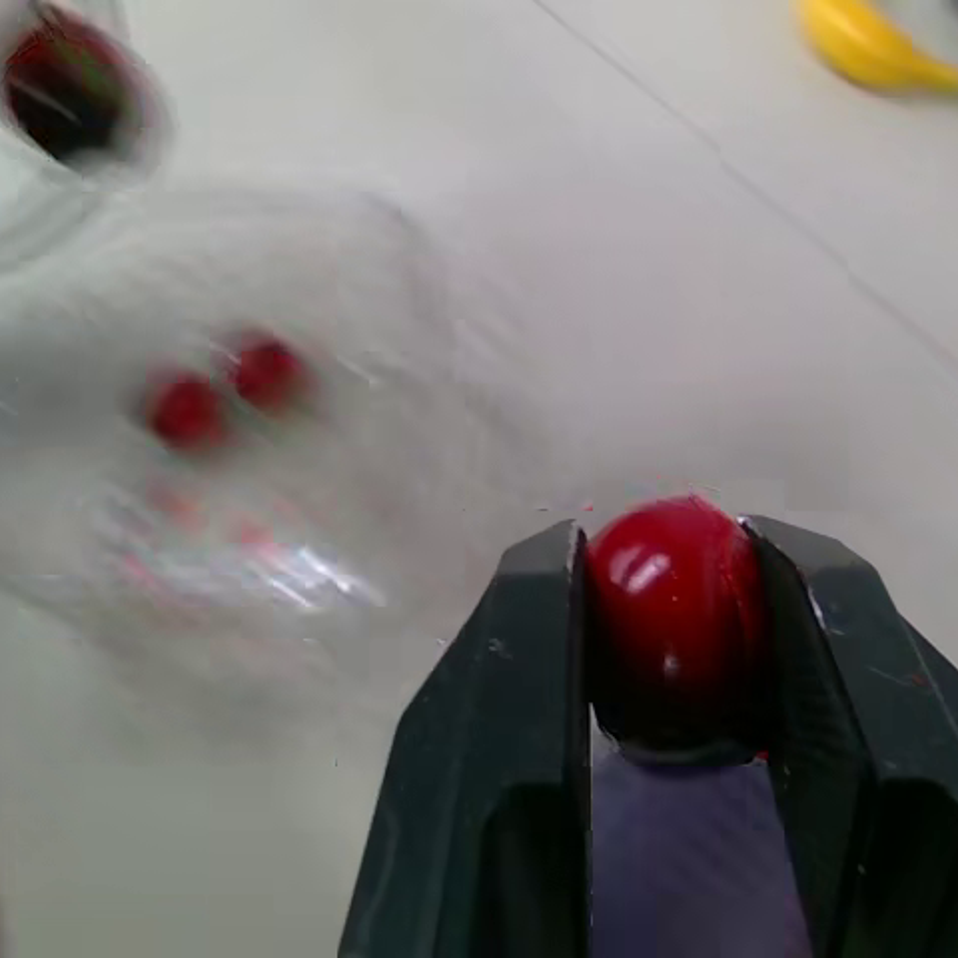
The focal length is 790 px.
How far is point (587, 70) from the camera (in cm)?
44.6
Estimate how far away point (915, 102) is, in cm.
42.1
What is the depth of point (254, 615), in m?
0.275
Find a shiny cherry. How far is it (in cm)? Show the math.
Position in the image: (671, 617)
Edges: (672, 500), (684, 764)
Apparent span = sqrt((684 - 672)**2 + (764 - 500)**2) = 264 px
Real span ~ 2.9 cm
Depth = focal length * real span / apparent span = 790 * 2.9 / 264 = 8.7 cm
